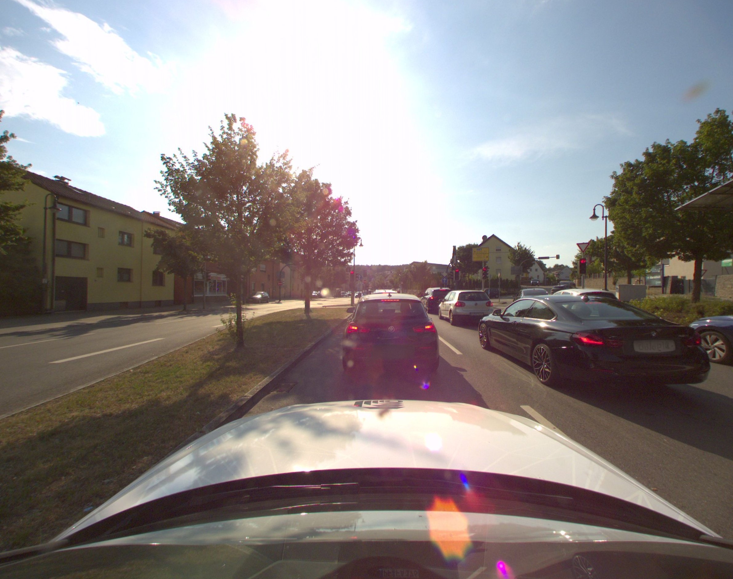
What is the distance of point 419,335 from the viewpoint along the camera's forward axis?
16.4 feet

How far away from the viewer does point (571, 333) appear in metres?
4.07

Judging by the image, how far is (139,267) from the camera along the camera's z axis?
2465cm

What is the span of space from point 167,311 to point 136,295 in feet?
12.6

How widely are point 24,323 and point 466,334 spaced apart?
2024 centimetres

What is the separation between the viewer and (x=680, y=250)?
1373 centimetres

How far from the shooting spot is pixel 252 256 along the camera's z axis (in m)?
7.61

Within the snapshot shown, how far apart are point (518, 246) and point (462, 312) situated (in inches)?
2104

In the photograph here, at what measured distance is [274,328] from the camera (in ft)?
36.7

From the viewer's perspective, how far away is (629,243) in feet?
44.2

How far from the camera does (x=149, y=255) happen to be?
25515mm

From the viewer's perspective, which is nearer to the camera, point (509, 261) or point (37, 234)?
point (37, 234)

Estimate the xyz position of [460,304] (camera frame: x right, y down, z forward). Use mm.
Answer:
(3833, 609, 11996)

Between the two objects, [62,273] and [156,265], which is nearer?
[62,273]

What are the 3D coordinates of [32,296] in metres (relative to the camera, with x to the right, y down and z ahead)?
(-18.71, 0.38, 17.25)

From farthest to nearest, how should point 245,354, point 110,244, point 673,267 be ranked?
point 673,267
point 110,244
point 245,354

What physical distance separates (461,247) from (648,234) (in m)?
43.0

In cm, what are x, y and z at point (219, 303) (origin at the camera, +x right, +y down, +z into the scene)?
(-1715, 156, 3541)

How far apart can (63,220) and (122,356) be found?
1834 centimetres

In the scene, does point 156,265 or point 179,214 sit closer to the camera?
point 179,214

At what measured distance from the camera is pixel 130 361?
6534 mm

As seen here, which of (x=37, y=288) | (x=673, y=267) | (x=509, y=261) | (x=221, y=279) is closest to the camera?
(x=37, y=288)

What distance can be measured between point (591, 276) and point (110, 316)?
262ft
